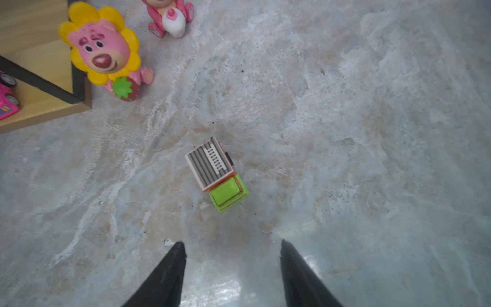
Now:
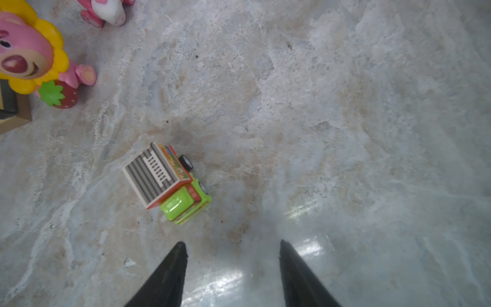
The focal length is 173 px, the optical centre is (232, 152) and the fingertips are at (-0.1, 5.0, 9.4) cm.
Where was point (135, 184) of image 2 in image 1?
[195, 169]
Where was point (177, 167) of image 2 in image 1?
[227, 160]
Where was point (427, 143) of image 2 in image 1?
[436, 165]
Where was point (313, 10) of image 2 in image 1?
[344, 45]
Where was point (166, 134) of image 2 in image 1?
[211, 133]
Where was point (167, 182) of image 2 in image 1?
[223, 171]
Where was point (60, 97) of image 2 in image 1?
[128, 91]
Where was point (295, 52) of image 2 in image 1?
[327, 77]
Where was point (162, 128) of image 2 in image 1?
[207, 128]
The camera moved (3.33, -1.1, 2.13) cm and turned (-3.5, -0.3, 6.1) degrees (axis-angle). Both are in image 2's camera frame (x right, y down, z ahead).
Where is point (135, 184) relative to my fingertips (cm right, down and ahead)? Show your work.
Match in image 1: (195, 169)
Lens distortion: small
Without the rotation = (195, 169) rotated by (3.5, 0.3, -6.1) degrees = (198, 162)
Parallax in x = 198 − 135 = 63 px
Pixels from centre = 198 − 232 = -34 px
Depth = (focal length × move right − pixels from centre × move ahead) / parallax = (173 × 3.33 − (-34) × 2.13) / 63 = (576.09 − (-72.42)) / 63 = 648.51 / 63 = 10.3 cm
Right of the camera = (x − centre x) × depth / focal length = (135 − 232) × 10.3 / 173 = -5.8 cm
Down from the camera = (y − centre y) × depth / focal length = (184 − 152) × 10.3 / 173 = 1.9 cm
Offset = (right, down, depth) − fingertips = (-5.8, 1.9, 10.3) − (-0.1, 5.0, 9.4) = (-5.7, -3.1, 0.9) cm
Would closing now pinch that exact spot? no
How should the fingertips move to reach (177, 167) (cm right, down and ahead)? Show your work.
Match in image 1: (227, 160)
Lens distortion: small
Without the rotation = (227, 160) rotated by (3.5, 0.3, -6.1) degrees = (228, 150)
Parallax in x = 228 − 177 = 51 px
Pixels from centre = 228 − 232 = -4 px
Depth = (focal length × move right − pixels from centre × move ahead) / parallax = (173 × 3.33 − (-4) × 2.13) / 51 = (576.09 − (-8.52)) / 51 = 584.61 / 51 = 11.5 cm
Right of the camera = (x − centre x) × depth / focal length = (177 − 232) × 11.5 / 173 = -3.7 cm
Down from the camera = (y − centre y) × depth / focal length = (167 − 152) × 11.5 / 173 = 1.0 cm
Offset = (right, down, depth) − fingertips = (-3.7, 1.0, 11.5) − (-0.1, 5.0, 9.4) = (-3.6, -4.0, 2.1) cm
Would closing now pinch that exact spot? no
